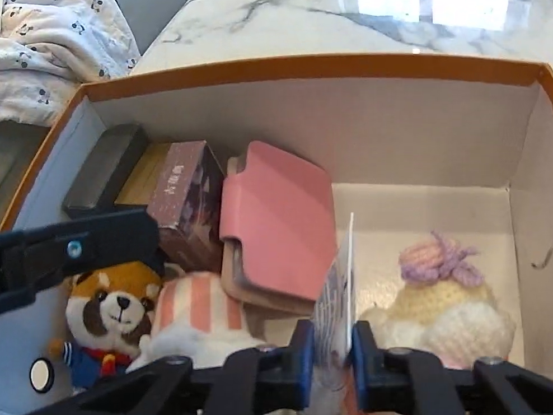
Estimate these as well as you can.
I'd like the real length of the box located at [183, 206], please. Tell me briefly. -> I'd guess 7.3 cm.
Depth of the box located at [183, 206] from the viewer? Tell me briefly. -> Roughly 20.3 cm from the viewpoint.
